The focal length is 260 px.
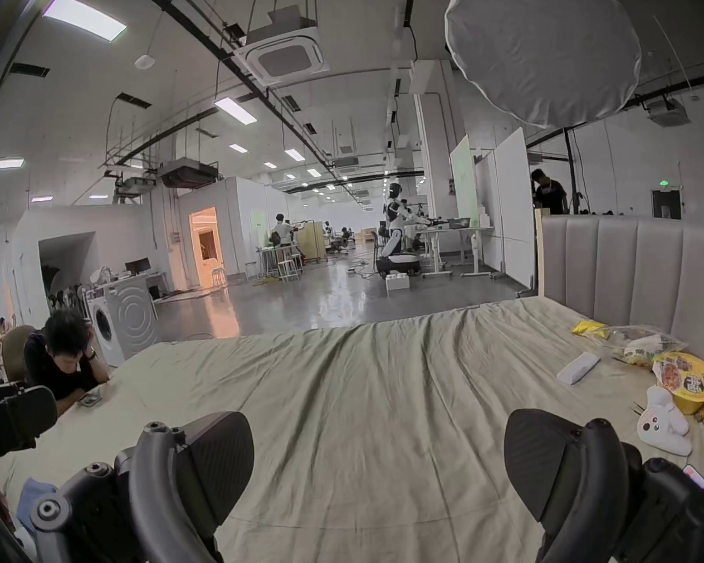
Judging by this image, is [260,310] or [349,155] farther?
[349,155]

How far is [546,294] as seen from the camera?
0.866 metres

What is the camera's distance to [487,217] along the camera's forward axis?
3.247 m

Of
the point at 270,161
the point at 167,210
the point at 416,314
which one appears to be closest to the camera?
the point at 416,314

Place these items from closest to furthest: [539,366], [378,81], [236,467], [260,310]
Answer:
[236,467], [539,366], [260,310], [378,81]

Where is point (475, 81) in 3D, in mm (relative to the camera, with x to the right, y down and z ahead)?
(501, -879, 809)

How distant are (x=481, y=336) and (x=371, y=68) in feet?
22.113

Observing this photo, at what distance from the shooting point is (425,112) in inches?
201.00

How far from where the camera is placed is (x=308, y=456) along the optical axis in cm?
37.6

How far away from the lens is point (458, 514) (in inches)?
8.67

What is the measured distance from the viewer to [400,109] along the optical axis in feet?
19.394

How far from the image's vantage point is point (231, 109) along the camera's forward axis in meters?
3.611

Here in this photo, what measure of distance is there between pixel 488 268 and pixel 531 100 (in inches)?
132.50

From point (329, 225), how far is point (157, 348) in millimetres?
6417

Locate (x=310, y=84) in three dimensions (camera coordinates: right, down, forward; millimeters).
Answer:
(-1173, -4958, 5285)

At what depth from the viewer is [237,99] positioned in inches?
142.33

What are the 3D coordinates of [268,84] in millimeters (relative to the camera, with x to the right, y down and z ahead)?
(-1294, -2894, 2972)

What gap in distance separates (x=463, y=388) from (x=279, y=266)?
18.630ft

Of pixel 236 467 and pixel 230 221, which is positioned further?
pixel 230 221

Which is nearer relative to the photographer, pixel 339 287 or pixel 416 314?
pixel 416 314

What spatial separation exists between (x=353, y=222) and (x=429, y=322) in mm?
6507

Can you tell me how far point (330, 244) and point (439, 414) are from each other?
680.1 cm

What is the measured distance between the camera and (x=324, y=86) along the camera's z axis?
5394mm
